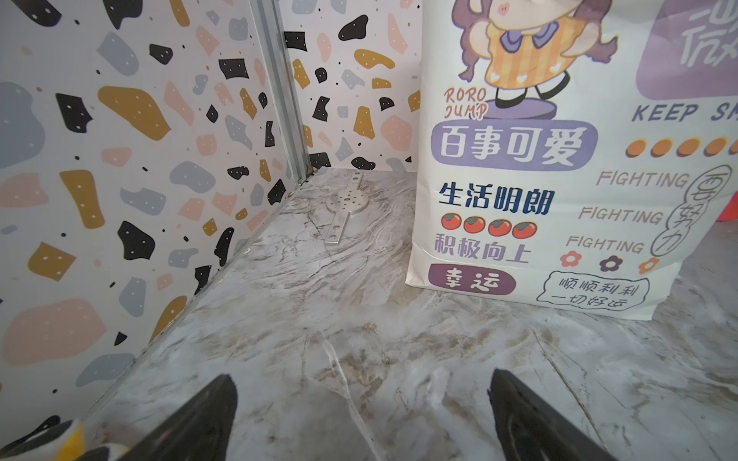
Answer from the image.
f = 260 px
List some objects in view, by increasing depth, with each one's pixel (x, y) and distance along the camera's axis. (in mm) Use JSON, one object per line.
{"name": "white printed paper bag", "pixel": [573, 154], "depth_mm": 155}
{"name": "red object", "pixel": [524, 230], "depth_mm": 191}
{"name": "red object", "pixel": [498, 228], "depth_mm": 197}
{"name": "red object", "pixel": [475, 224], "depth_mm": 202}
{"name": "red object", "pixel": [451, 221], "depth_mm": 208}

